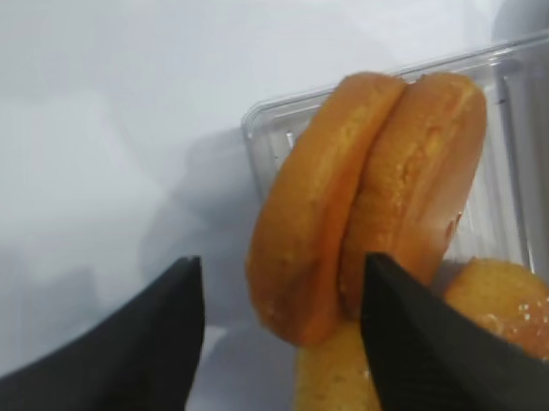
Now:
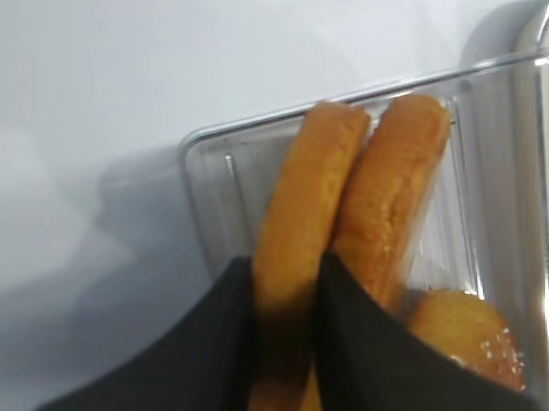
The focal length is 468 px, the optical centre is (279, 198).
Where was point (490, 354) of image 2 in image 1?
[528, 317]
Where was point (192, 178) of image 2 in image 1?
[257, 154]
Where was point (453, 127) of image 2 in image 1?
[502, 106]
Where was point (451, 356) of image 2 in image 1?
[488, 314]
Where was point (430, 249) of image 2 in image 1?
[479, 224]
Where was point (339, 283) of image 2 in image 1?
on the gripper
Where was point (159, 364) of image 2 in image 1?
on the gripper
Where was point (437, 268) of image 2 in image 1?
[487, 243]
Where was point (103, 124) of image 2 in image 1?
[186, 108]
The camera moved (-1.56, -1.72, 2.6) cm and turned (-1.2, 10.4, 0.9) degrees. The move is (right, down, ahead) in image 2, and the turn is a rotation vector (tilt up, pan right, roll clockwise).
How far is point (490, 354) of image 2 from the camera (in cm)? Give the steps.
Match in image 1: (528, 317)
Lens distortion: small
Without the rotation = (528, 317) rotated by (1.2, -10.4, -0.9) degrees = (428, 295)
Disparity in x = 428 - 490 = -62 px
Pixels from centre = 428 - 279 = 149 px
Depth = (focal length * move right - pixels from centre * move ahead) / disparity = (468 * (-1.56) - 149 * 2.6) / (-62) = (-730.08 - 387.4) / (-62) = -1117.48 / (-62) = 18.0 cm
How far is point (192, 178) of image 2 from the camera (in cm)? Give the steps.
Match in image 1: (257, 154)
Lens distortion: small
Without the rotation = (257, 154) rotated by (1.2, -10.4, -0.9) degrees = (169, 144)
Disparity in y = 144 - 178 = -34 px
Pixels from centre = 144 - 198 = -54 px
Depth = (focal length * move down - pixels from centre * move ahead) / disparity = (468 * (-1.72) - (-54) * 2.6) / (-34) = (-804.96 - (-140.4)) / (-34) = -664.56 / (-34) = 19.5 cm
